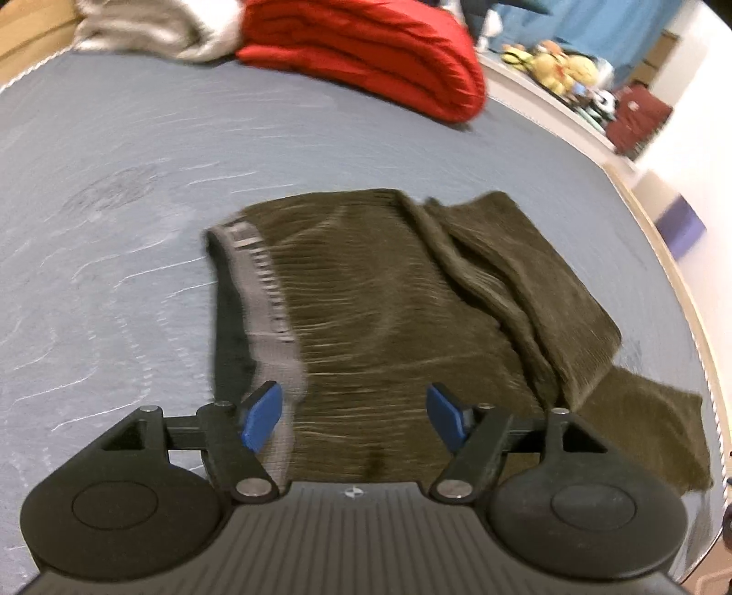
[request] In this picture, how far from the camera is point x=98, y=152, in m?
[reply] 0.319 m
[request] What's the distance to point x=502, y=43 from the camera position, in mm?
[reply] 1315 mm
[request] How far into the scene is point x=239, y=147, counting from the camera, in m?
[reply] 0.394 m
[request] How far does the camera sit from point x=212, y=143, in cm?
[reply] 38.5 cm
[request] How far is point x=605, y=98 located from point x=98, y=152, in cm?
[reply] 186.7 cm
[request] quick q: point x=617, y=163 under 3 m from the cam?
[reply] Yes
